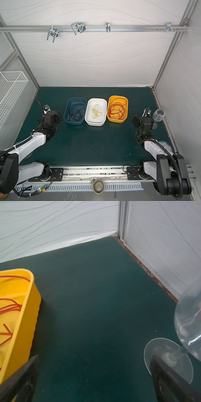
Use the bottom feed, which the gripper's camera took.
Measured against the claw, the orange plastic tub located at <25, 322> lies left.
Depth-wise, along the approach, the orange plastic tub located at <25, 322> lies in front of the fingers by 8.6 centimeters.
